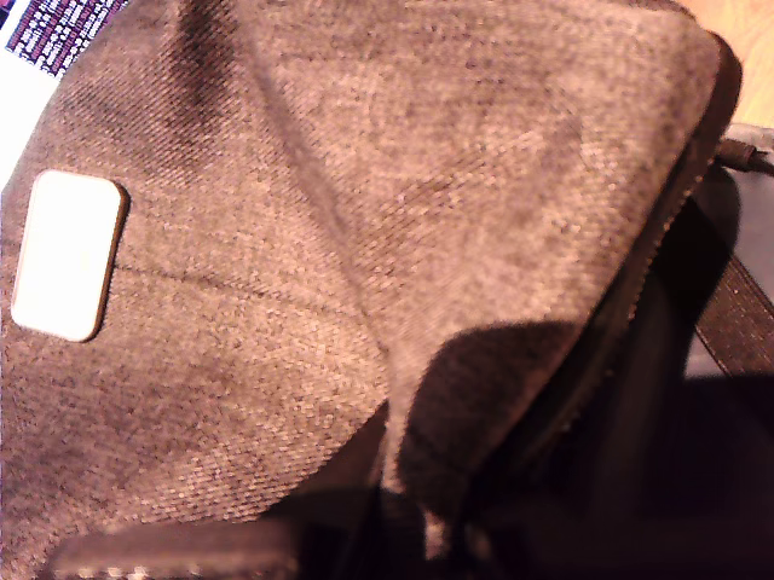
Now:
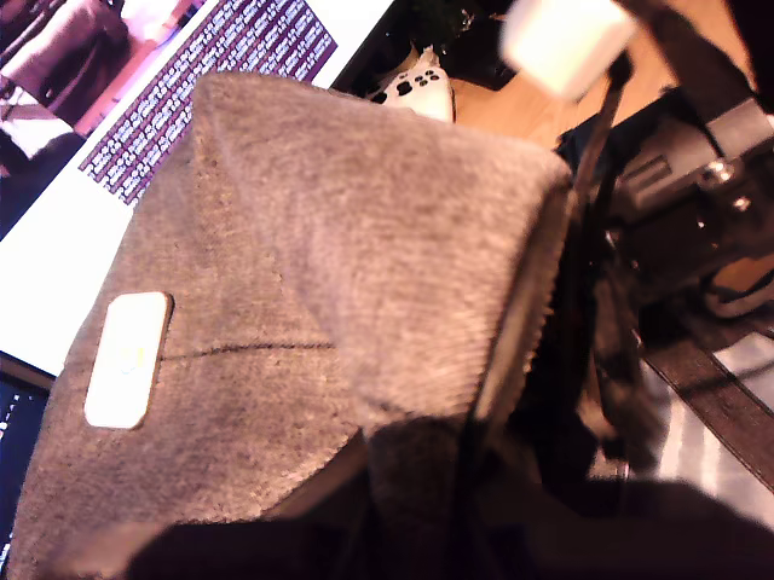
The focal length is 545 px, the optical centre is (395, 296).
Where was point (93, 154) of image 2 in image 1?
[20, 29]
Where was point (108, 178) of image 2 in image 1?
[44, 58]
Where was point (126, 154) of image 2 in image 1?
[59, 27]
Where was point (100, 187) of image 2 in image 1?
[37, 69]
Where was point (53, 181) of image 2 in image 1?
out of view
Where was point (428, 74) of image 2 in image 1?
out of view
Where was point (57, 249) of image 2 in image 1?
[3, 144]
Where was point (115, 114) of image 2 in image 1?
out of view
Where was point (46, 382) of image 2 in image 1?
hidden
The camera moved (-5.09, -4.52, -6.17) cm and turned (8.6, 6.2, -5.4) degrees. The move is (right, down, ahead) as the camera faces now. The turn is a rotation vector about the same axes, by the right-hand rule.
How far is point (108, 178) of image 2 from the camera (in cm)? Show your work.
In image 1: (44, 58)
Lens distortion: small
Corrected for the turn = (44, 58) rotated by (-8.6, -6.2, 5.4) degrees = (0, 102)
Shift in x = 0 − 108 = -108 px
Pixels from centre = 0 − 395 = -395 px
Depth = (focal length × move right − pixels from centre × move ahead) ÷ shift = (545 × (-5.09) − (-395) × (-6.17)) ÷ (-108) = (-2774.05 − 2437.15) ÷ (-108) = -5211.2 ÷ (-108) = 48.3 cm
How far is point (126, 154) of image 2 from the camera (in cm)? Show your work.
In image 1: (59, 27)
Lens distortion: small
Corrected for the turn = (59, 27) rotated by (-8.6, -6.2, 5.4) degrees = (22, 75)
Shift in x = 22 − 126 = -104 px
Pixels from centre = 22 − 395 = -373 px
Depth = (focal length × move right − pixels from centre × move ahead) ÷ shift = (545 × (-5.09) − (-373) × (-6.17)) ÷ (-104) = (-2774.05 − 2301.41) ÷ (-104) = -5075.46 ÷ (-104) = 48.8 cm
